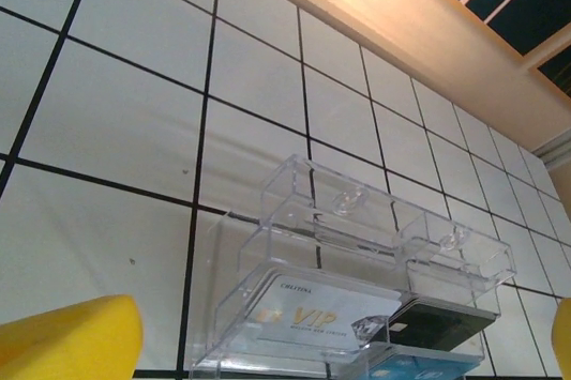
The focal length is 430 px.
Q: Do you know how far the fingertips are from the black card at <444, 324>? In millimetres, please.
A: Roughly 210 mm.
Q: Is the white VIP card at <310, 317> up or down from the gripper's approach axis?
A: Down.
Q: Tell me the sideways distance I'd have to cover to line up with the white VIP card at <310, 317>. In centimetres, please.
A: Left 2 cm.
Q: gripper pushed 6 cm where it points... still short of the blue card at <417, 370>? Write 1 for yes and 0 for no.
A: 1
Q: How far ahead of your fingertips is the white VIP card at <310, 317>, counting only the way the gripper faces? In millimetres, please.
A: Roughly 94 mm.
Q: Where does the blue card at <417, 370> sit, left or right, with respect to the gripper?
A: Right.
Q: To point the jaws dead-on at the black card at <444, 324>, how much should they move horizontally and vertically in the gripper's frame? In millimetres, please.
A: Right 67 mm, down 147 mm.
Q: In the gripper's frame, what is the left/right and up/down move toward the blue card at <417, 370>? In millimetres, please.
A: Right 48 mm, down 171 mm.
